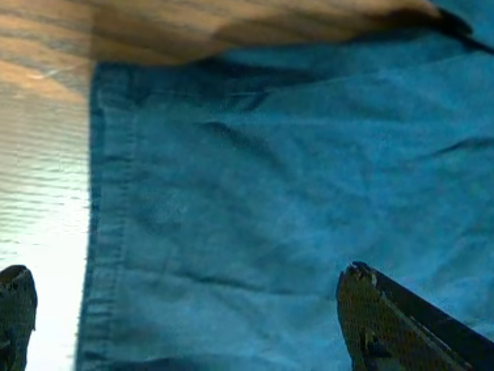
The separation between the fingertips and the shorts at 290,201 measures 14.4cm.
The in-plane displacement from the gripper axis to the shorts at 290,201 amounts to 5.5cm right and 5.9cm down.
